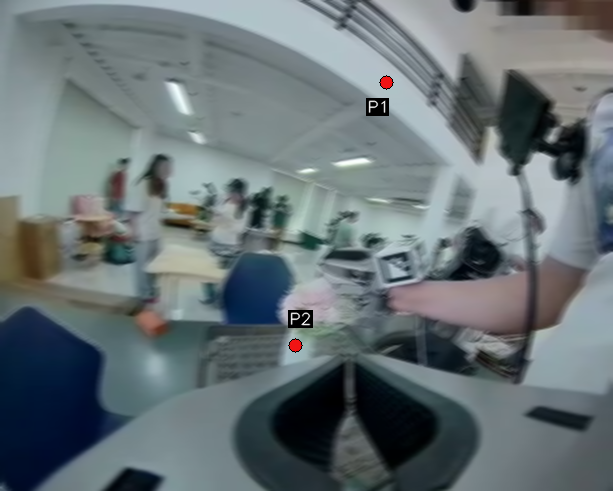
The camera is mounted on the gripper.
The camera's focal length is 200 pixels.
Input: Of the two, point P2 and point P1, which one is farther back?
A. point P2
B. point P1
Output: B. point P1
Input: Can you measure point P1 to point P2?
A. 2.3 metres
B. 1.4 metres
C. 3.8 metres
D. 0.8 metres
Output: A. 2.3 metres
